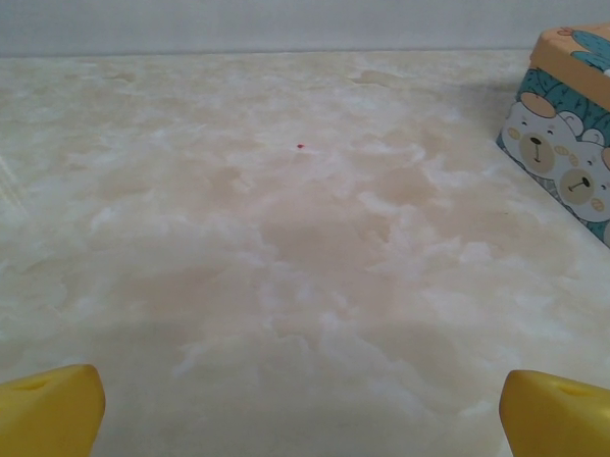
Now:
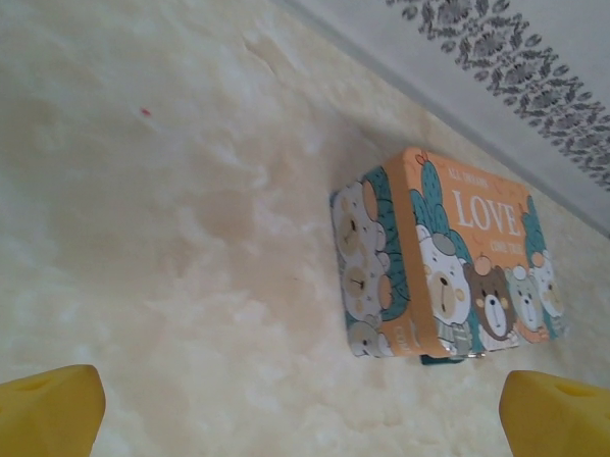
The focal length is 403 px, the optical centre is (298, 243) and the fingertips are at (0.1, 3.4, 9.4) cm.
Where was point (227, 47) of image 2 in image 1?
[340, 88]
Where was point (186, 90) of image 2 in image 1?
[323, 123]
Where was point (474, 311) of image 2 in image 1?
out of view
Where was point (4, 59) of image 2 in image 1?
[199, 155]
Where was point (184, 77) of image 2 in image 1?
[317, 116]
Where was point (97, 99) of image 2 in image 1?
[264, 152]
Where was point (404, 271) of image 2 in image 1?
out of view
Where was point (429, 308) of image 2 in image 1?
out of view
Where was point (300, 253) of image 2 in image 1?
[495, 192]
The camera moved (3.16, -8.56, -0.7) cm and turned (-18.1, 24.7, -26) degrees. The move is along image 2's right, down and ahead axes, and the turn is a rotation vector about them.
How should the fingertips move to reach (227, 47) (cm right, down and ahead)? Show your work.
Match in image 1: (340, 88)
Lens distortion: small
Corrected for the turn = (340, 88) rotated by (18.1, -24.7, 26) degrees = (270, -83)
Disparity in y = -83 − 47 = -130 px
Pixels from centre = -83 − 243 = -326 px
Depth = (focal length × move down − pixels from centre × move ahead) ÷ disparity = (403 × (-8.56) − (-326) × (-0.7)) ÷ (-130) = (-3449.68 − 228.2) ÷ (-130) = -3677.88 ÷ (-130) = 28.3 cm
Right of the camera = (x − centre x) × depth ÷ focal length = (227 − 298) × 28.3 ÷ 403 = -5.0 cm
Down from the camera = (y − centre y) × depth ÷ focal length = (47 − 243) × 28.3 ÷ 403 = -13.8 cm
From the fingertips = (right, down, depth) − fingertips = (-5.0, -13.8, 28.3) − (0.1, 3.4, 9.4) = (-5.1, -17.2, 18.9) cm
Is that point where the fingertips would close? no
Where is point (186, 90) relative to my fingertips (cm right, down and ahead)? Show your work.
Match in image 1: (323, 123)
Lens distortion: small
Corrected for the turn = (323, 123) rotated by (18.1, -24.7, 26) degrees = (233, -55)
Disparity in y = -55 − 90 = -145 px
Pixels from centre = -55 − 243 = -298 px
Depth = (focal length × move down − pixels from centre × move ahead) ÷ disparity = (403 × (-8.56) − (-298) × (-0.7)) ÷ (-145) = (-3449.68 − 208.6) ÷ (-145) = -3658.28 ÷ (-145) = 25.2 cm
Right of the camera = (x − centre x) × depth ÷ focal length = (186 − 298) × 25.2 ÷ 403 = -7.0 cm
Down from the camera = (y − centre y) × depth ÷ focal length = (90 − 243) × 25.2 ÷ 403 = -9.6 cm
From the fingertips = (right, down, depth) − fingertips = (-7.0, -9.6, 25.2) − (0.1, 3.4, 9.4) = (-7.1, -13.0, 15.8) cm
Is that point where the fingertips would close? no
